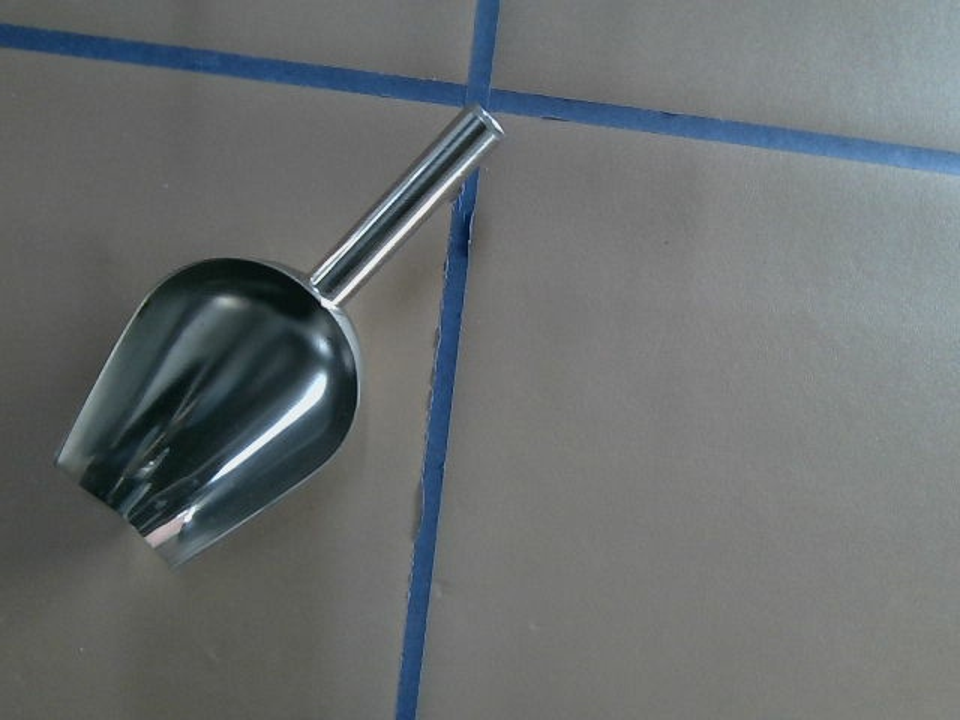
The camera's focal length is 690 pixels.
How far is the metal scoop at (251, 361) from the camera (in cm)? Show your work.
Physical size ≈ 23.0 cm
Endpoints: (121, 514), (468, 108)
Apparent size = sqrt((468 - 121)^2 + (514 - 108)^2) = 534 px
Depth = focal length * physical size / apparent size = 690 * 23.0 / 534 = 29.7 cm
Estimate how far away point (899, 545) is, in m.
0.339
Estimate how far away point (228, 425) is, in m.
0.294
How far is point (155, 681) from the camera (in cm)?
32.7
